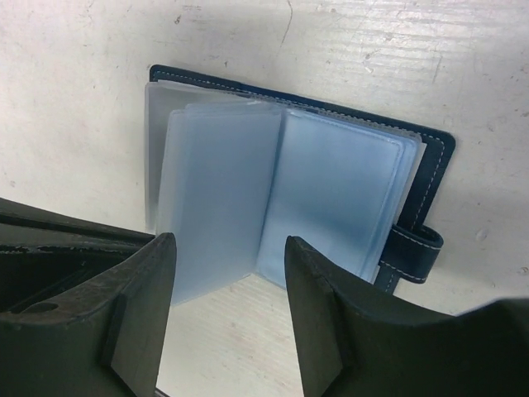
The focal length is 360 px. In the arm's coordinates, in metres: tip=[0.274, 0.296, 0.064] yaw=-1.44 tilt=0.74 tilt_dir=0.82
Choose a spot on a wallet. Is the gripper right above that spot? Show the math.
Wallet: at (274, 165)
Where the gripper would land: (273, 209)
Gap right in the image ≈ 0.000 m
Gap up in the image ≈ 0.023 m
Image right, in the arm's axes = (cos(yaw), sin(yaw)) = (cos(-1.44), sin(-1.44)) = (0.130, -0.991)
Image up, in the arm's axes = (-sin(yaw), cos(yaw)) = (0.991, 0.130)
Move = gap right × image right + gap up × image up = 0.000 × (0.130, -0.991) + 0.023 × (0.991, 0.130) = (0.023, 0.003) m
Target = tip + move = (0.274, 0.296) + (0.023, 0.003) = (0.297, 0.299) m
Length of the move = √(0.023² + 0.003²) = 0.023 m
Lined up (within 0.02 m)? 0.023 ≥ 0.02, so no
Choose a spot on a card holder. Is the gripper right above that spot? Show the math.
Card holder: at (415, 241)
Where the gripper would land: (273, 209)
Gap right in the image ≈ 0.067 m
Gap up in the image ≈ -0.004 m
Image right, in the arm's axes = (cos(yaw), sin(yaw)) = (cos(-1.44), sin(-1.44)) = (0.130, -0.991)
Image up, in the arm's axes = (-sin(yaw), cos(yaw)) = (0.991, 0.130)
Move = gap right × image right + gap up × image up = 0.067 × (0.130, -0.991) + (-0.004) × (0.991, 0.130) = (0.005, -0.067) m
Target = tip + move = (0.274, 0.296) + (0.005, -0.067) = (0.279, 0.229) m
Length of the move = √(0.005² + (-0.067)²) = 0.067 m
Lined up (within 0.02 m)? 0.067 ≥ 0.02, so no
